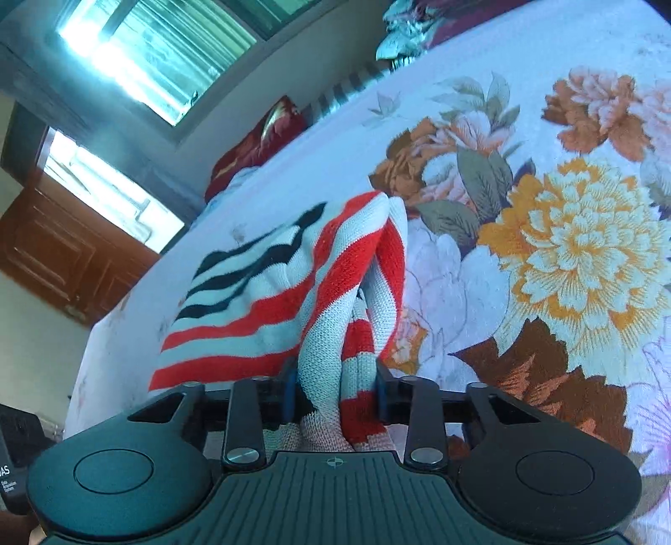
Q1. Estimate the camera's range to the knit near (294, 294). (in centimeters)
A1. about 16 centimeters

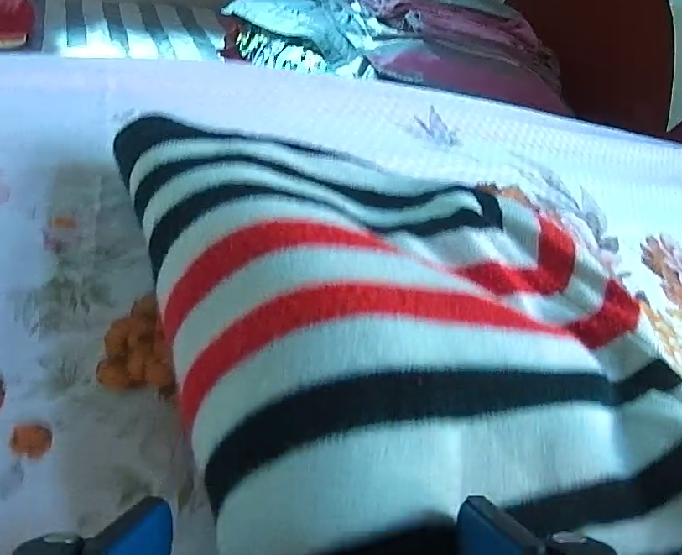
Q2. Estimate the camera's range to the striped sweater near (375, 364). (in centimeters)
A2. about 17 centimeters

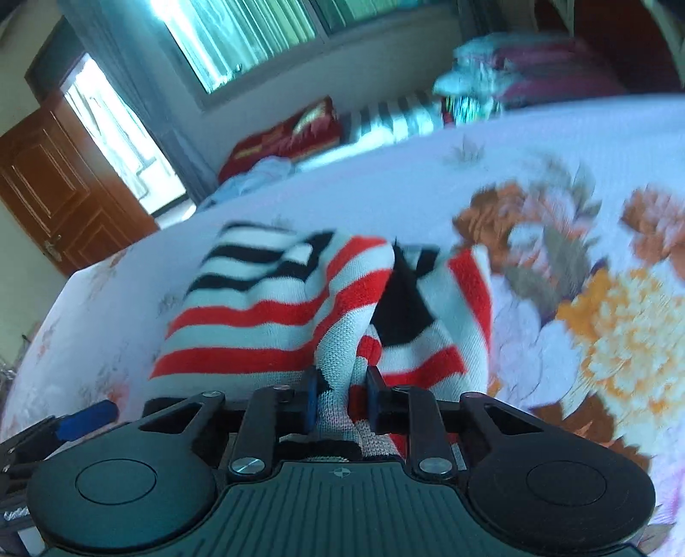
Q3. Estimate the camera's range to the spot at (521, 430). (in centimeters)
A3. about 7 centimeters

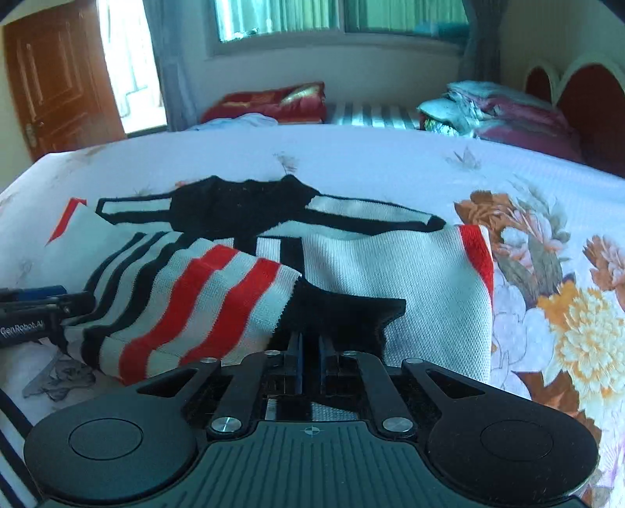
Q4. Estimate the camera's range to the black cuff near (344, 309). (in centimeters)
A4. about 16 centimeters

